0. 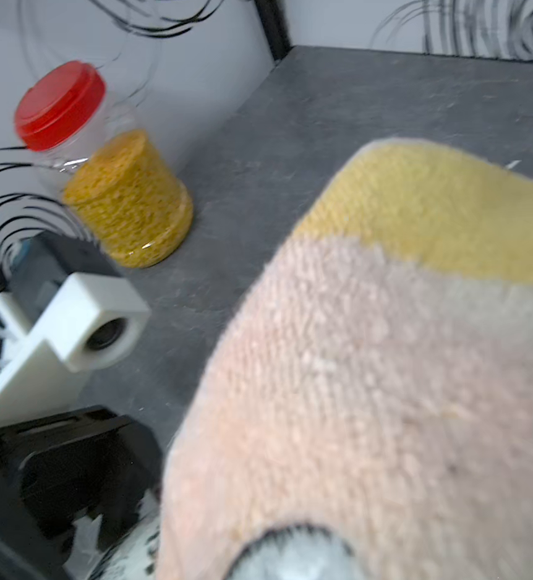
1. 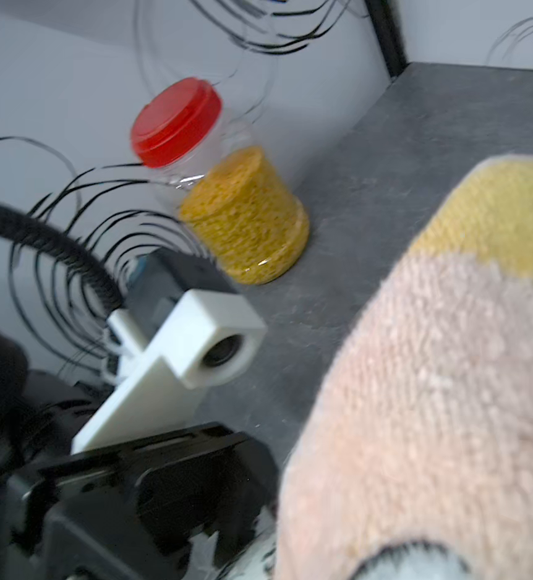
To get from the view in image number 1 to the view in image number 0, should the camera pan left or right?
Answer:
right
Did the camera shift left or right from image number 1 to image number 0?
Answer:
right
